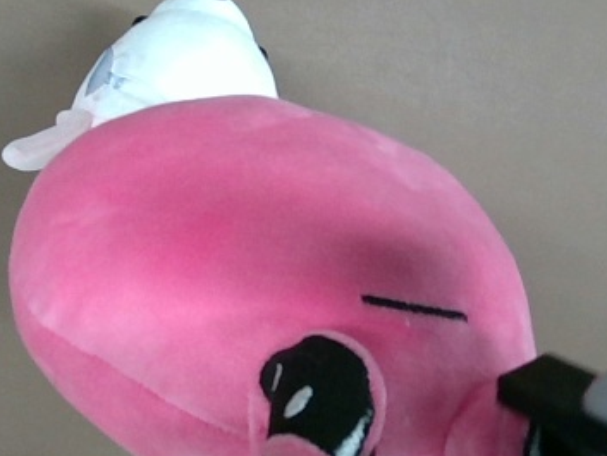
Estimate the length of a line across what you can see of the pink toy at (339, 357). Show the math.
Actual size: about 12.5 cm
Endpoints: (129, 450), (520, 278)
Size in pixels = sqrt((520 - 129)^2 + (450 - 278)^2) = 427 px
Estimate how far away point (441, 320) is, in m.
0.182
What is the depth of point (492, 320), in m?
0.189
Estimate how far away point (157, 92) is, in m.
0.304
